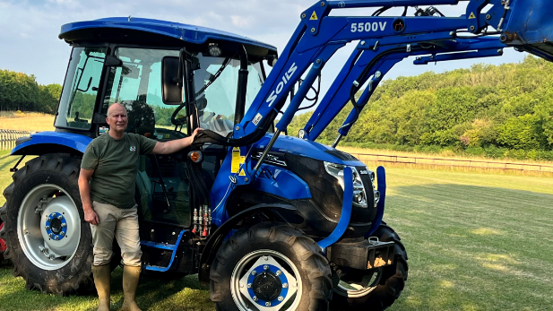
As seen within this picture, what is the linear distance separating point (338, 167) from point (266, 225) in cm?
80

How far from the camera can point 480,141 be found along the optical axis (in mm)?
71368

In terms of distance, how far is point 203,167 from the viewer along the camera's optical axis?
5.33m

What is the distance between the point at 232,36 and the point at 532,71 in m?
81.3

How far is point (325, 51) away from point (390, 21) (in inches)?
22.0

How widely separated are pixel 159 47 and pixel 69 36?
3.47ft

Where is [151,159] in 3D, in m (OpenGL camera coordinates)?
(-1.13, -0.04, -5.43)

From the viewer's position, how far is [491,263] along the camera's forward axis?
884 cm

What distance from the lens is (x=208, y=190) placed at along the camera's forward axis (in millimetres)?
5317

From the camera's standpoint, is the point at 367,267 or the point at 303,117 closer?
the point at 367,267

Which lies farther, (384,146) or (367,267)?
(384,146)

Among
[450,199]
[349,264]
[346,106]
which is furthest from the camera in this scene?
[450,199]

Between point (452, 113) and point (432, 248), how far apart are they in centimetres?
7272

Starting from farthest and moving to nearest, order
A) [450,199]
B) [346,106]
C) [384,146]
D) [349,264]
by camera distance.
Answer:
[384,146], [450,199], [346,106], [349,264]

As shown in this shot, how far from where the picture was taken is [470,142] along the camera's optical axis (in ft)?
236

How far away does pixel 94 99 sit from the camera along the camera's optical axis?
5.72 m

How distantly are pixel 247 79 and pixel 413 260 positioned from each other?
426cm

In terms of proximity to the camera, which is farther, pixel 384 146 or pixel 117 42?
pixel 384 146

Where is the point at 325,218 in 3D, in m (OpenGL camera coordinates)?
(0.40, -0.51, -5.00)

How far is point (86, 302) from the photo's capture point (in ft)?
17.6

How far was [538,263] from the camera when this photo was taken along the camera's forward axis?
356 inches

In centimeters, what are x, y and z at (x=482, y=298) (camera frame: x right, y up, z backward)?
(222, -155, -672)

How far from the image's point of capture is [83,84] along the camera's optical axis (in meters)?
5.83
